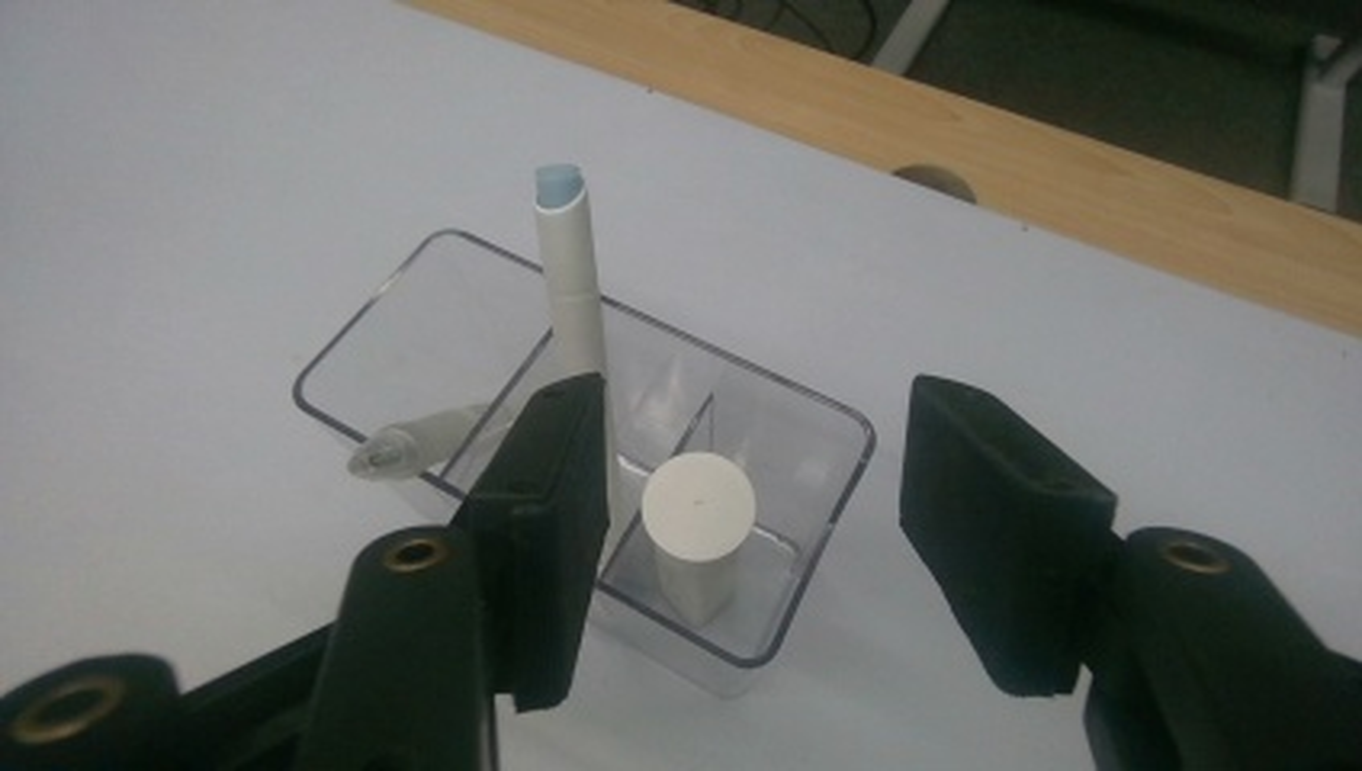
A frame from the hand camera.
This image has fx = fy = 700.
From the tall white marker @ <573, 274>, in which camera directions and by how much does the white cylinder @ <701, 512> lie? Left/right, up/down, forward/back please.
right: 3.0 centimeters, down: 5.5 centimeters, back: 0.2 centimeters
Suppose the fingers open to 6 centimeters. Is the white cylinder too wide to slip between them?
no
